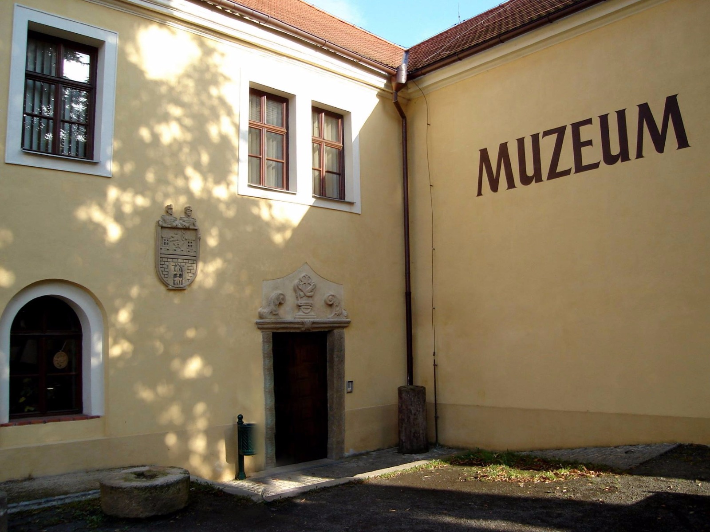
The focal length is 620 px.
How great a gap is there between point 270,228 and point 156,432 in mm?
3215

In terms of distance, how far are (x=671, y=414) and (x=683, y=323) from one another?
1.14 metres

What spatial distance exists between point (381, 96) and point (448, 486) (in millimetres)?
6754

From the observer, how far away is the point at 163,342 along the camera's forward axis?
778 centimetres

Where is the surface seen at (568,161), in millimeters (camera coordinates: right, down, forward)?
(3081, -1507, 9000)

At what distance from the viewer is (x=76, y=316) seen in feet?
24.1

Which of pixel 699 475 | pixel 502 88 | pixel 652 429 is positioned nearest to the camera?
pixel 699 475

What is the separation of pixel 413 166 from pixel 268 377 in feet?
15.4

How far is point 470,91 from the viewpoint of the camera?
1039cm

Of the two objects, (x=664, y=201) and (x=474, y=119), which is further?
(x=474, y=119)

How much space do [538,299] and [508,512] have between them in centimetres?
374

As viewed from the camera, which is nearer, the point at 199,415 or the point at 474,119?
the point at 199,415

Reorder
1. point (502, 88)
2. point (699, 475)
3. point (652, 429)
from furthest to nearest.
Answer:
point (502, 88)
point (652, 429)
point (699, 475)

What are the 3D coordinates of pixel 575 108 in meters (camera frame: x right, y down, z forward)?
(3.17, -2.27, 8.97)

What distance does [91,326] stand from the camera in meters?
7.27

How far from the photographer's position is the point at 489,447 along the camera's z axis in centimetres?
961

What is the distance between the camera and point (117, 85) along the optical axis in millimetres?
7691

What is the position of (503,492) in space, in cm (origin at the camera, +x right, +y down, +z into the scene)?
(167, 255, 702)

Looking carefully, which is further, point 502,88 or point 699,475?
point 502,88

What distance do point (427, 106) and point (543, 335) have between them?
458 cm

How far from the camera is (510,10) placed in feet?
37.4

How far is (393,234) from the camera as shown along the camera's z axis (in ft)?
35.9

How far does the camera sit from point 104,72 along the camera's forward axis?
24.9ft
